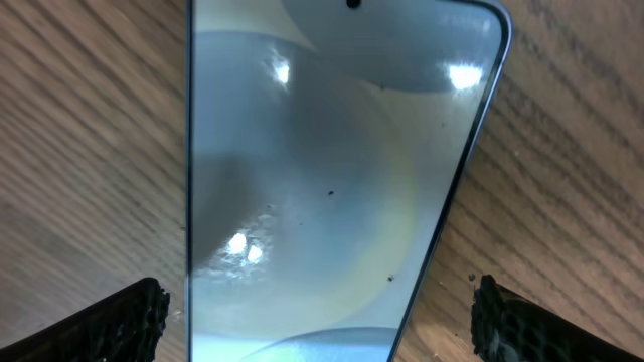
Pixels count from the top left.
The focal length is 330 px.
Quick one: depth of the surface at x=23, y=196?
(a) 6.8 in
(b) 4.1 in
(b) 4.1 in
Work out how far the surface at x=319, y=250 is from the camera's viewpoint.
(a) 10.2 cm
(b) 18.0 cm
(a) 10.2 cm
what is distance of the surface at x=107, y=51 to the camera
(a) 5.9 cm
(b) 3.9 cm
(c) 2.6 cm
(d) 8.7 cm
(d) 8.7 cm
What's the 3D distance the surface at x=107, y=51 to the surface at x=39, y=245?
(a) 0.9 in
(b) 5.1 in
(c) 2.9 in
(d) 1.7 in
(c) 2.9 in
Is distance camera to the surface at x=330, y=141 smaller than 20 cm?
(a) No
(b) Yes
(b) Yes
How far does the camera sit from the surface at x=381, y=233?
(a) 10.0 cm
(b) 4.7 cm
(a) 10.0 cm
